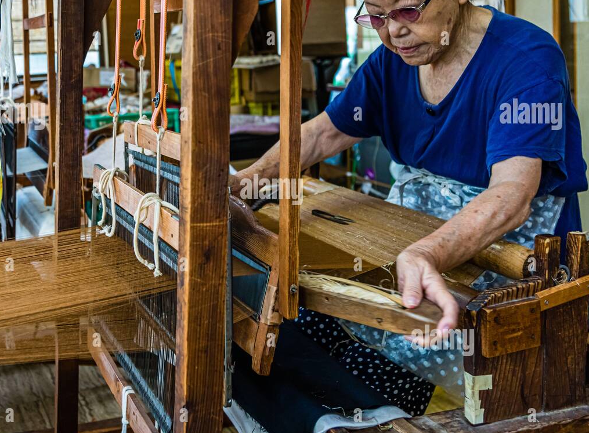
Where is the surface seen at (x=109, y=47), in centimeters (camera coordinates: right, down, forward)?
(-204, -187, 781)

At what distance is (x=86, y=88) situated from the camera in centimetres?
606

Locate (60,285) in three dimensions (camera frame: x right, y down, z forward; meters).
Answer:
(-0.47, 0.14, 1.42)

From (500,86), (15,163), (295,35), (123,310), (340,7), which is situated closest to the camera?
(295,35)

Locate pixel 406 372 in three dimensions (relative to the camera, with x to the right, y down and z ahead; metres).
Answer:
(0.29, 0.41, 1.87)

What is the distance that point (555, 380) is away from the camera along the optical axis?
4.46 feet

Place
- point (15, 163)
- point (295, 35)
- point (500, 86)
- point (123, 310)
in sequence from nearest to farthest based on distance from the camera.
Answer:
point (295, 35) < point (123, 310) < point (500, 86) < point (15, 163)

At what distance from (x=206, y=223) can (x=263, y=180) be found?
90 centimetres

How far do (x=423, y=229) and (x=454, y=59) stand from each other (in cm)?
46

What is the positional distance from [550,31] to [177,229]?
10.1 feet

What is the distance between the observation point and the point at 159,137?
134cm

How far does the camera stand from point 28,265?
1567mm

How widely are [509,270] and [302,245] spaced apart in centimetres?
44

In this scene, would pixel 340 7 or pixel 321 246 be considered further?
pixel 340 7

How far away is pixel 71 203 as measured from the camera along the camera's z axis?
1914 millimetres

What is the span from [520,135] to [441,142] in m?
0.35

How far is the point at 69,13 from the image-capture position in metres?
1.82

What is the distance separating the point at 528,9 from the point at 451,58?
7.43ft

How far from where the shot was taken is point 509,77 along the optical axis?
168cm

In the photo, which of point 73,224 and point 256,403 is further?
point 73,224

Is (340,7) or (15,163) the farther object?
(340,7)

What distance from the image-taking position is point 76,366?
1995mm

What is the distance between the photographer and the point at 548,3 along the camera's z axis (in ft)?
12.2
